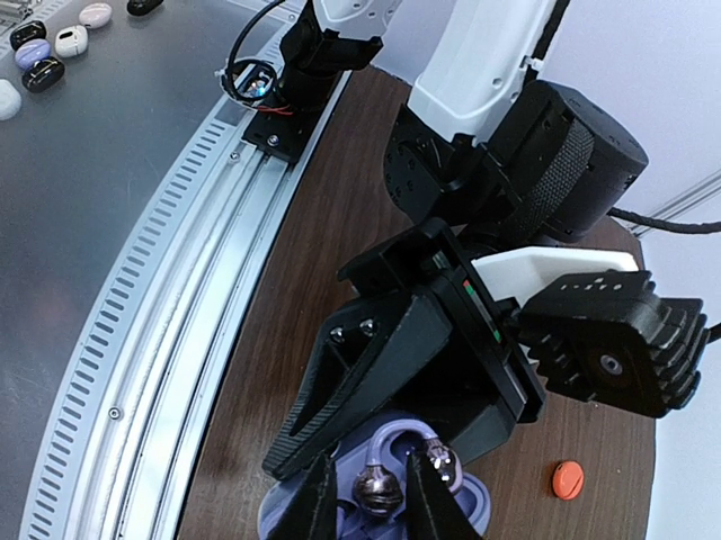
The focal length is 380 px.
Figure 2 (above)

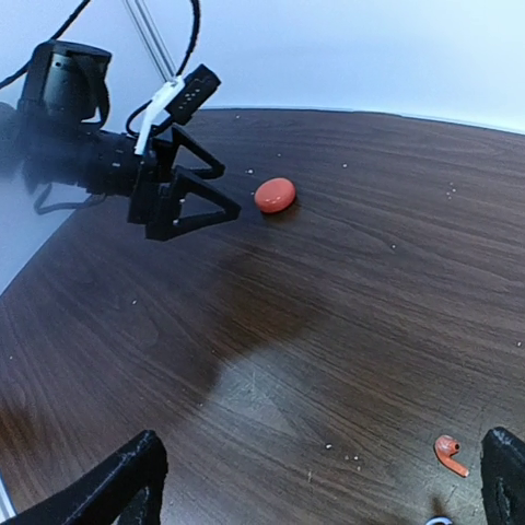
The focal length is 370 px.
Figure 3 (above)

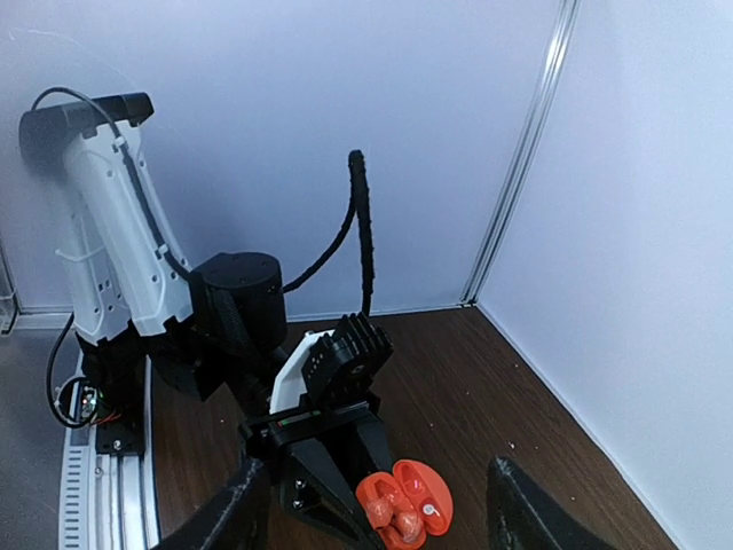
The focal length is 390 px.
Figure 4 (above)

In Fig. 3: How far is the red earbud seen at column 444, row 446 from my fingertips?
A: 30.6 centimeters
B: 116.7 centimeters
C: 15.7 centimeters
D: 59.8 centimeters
C: 15.7 centimeters
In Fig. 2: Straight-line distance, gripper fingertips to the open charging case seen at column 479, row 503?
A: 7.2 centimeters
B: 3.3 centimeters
B: 3.3 centimeters
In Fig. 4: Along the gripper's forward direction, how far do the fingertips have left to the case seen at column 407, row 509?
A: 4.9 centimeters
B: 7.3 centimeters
A: 4.9 centimeters
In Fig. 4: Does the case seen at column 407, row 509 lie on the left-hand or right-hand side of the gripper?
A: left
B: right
B: right
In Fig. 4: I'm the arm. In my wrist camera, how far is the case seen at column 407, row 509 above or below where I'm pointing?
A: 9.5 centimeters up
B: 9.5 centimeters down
B: 9.5 centimeters down
